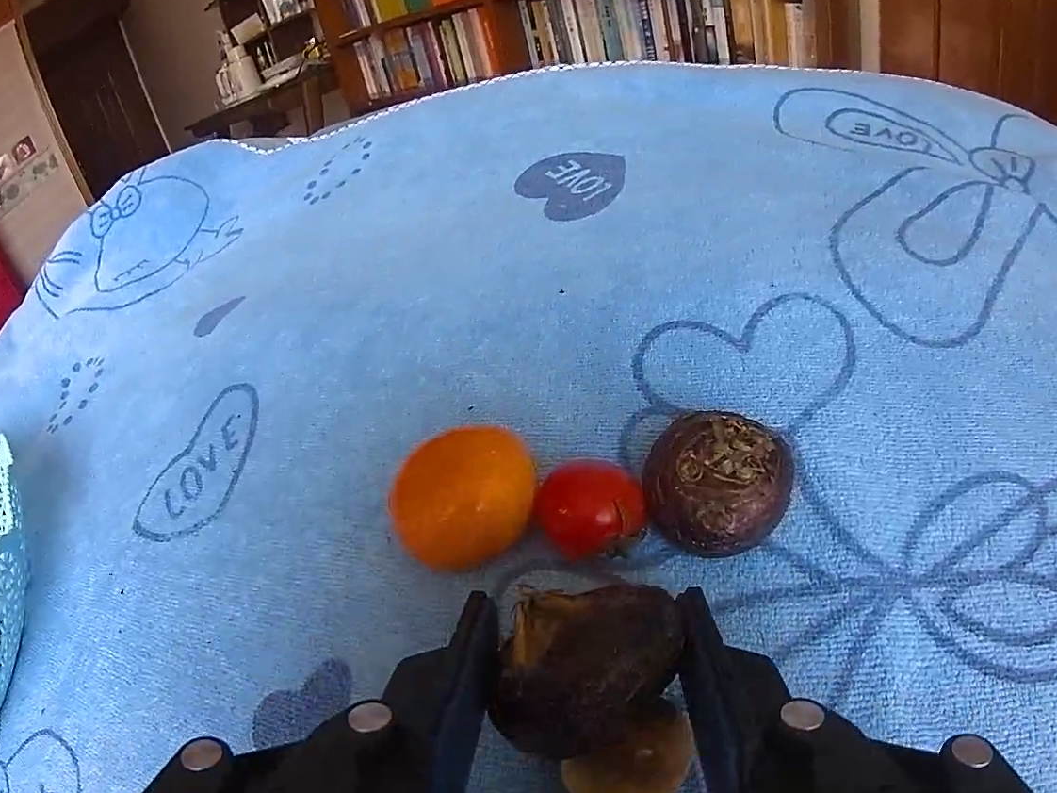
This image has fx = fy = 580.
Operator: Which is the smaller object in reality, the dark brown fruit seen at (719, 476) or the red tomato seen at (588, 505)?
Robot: The red tomato.
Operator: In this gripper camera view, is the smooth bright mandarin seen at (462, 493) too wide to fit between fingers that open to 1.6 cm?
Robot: Yes.
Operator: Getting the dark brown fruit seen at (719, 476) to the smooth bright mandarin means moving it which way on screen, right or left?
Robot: Left.
